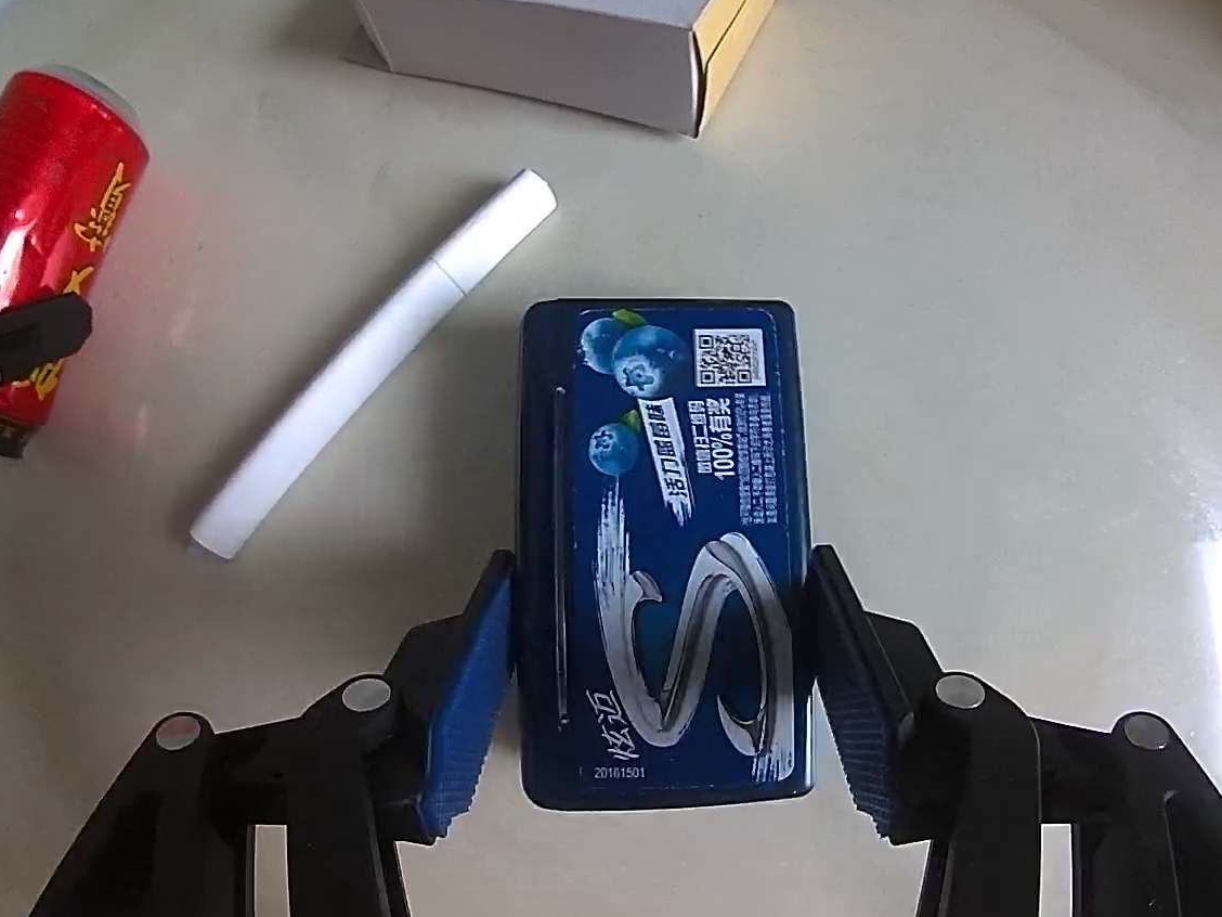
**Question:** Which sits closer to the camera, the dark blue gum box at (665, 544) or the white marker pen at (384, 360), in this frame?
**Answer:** dark blue gum box

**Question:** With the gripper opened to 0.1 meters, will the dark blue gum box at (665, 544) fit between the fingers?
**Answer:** yes

